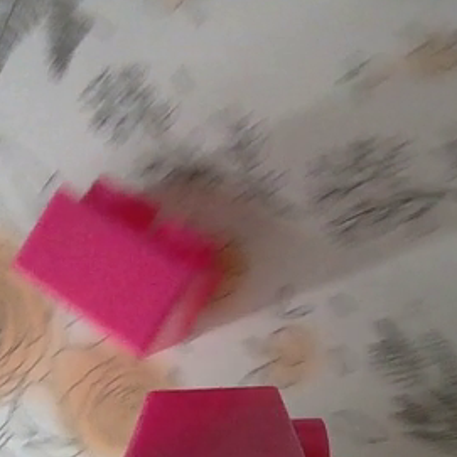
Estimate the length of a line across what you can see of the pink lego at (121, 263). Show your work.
True span ≈ 2.6 cm
Opposite edges: (86, 318), (158, 208)
Span in pixels = √((158 - 86)² + (318 - 208)²) = 131 px
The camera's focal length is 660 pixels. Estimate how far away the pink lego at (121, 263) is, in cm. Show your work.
Distance = focal length · true span / span in pixels = 660 · 2.6 / 131 = 13.1 cm
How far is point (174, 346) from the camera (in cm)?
15.1
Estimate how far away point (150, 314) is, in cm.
12.1
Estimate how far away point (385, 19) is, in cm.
14.8
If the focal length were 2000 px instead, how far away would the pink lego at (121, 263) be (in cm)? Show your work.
Distance = focal length · true span / span in pixels = 2000 · 2.6 / 131 = 39.7 cm
